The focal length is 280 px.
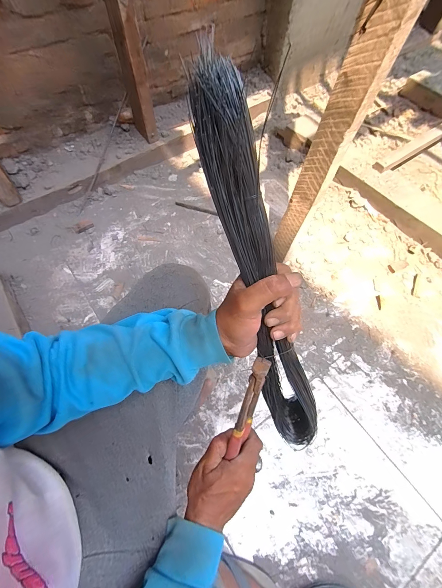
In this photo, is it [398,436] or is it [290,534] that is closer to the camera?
[290,534]

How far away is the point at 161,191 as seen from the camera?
102.6 cm

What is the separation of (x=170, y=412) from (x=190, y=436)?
344 millimetres

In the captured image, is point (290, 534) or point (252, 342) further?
point (290, 534)

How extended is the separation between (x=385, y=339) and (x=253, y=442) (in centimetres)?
58.8

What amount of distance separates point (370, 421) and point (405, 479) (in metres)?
0.128

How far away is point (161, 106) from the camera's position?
42.80 inches

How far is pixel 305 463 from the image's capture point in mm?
644

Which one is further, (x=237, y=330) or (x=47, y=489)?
(x=47, y=489)

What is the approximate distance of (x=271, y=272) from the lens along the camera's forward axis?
0.273 metres

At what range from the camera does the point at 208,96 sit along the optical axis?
0.656 feet

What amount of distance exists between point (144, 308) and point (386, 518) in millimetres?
685

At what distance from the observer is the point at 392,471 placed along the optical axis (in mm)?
632

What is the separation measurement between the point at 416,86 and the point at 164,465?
1.720m

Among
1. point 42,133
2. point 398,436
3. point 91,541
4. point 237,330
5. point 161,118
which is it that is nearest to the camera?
point 237,330

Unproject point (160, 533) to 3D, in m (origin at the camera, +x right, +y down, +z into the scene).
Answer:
(-0.075, 0.293, 0.342)

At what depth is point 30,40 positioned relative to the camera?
760 mm

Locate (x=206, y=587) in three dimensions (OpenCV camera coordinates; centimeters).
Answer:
(-1.6, 31.6, 30.0)

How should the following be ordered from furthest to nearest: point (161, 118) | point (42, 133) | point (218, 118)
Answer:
1. point (161, 118)
2. point (42, 133)
3. point (218, 118)

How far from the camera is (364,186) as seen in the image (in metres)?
0.966

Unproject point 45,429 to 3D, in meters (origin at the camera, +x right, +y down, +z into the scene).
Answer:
(-0.207, 0.160, 0.330)

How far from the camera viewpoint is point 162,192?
1023 mm

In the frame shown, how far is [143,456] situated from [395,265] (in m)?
0.885
